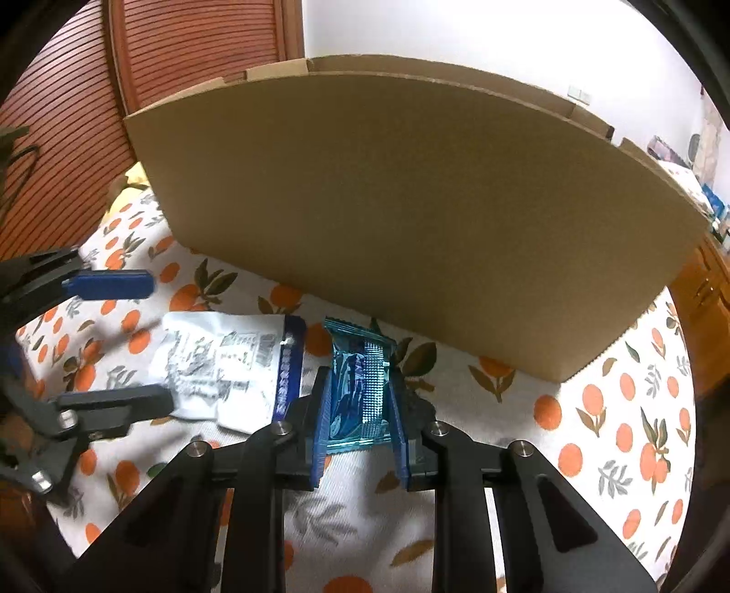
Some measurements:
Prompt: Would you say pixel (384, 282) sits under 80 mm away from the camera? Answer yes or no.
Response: no

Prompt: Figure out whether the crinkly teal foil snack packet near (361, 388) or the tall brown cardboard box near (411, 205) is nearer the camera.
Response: the tall brown cardboard box

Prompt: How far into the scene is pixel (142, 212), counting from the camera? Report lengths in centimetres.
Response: 25.6 cm

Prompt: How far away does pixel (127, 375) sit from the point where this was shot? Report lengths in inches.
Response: 5.2 in

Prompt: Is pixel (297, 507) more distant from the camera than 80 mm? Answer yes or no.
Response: yes

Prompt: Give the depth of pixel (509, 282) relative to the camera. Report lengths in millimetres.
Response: 95 mm

